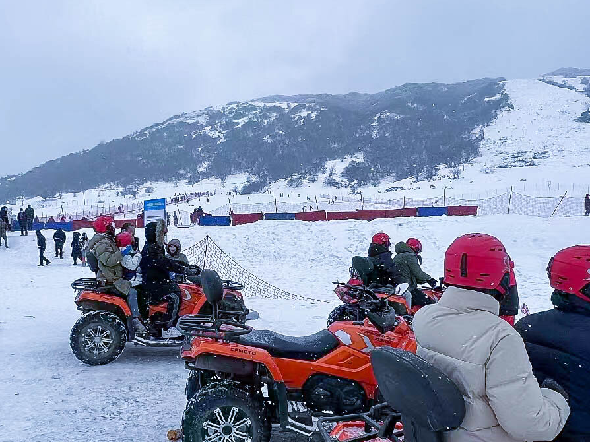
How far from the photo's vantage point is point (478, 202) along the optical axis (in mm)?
36388

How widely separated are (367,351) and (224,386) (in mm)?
1152

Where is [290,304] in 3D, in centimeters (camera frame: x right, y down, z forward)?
(-11, 178, 996)

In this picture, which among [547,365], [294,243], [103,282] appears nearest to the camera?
[547,365]

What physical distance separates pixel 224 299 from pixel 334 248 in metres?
13.1

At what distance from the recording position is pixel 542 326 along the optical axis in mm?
2205

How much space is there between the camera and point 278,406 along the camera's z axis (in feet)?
11.2

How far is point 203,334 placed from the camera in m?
3.75

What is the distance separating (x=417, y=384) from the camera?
1.74 m

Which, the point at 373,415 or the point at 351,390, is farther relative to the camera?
the point at 351,390

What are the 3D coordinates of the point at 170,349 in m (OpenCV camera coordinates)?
(-1.84, 1.89, 6.73)

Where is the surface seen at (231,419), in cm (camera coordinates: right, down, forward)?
(-46, 142, 331)

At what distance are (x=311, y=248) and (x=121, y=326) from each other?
13.6 metres

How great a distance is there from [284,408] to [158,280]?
3.46 meters

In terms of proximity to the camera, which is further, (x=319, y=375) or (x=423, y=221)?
(x=423, y=221)

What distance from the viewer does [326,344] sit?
147 inches

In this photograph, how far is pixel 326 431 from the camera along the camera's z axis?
2.27 meters

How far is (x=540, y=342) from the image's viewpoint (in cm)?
219

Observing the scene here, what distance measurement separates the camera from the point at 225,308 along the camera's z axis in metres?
6.18

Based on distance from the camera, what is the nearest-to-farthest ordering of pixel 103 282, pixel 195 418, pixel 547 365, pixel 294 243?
pixel 547 365, pixel 195 418, pixel 103 282, pixel 294 243

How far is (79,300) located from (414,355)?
528cm

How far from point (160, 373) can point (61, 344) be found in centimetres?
214

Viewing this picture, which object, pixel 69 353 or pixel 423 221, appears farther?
pixel 423 221
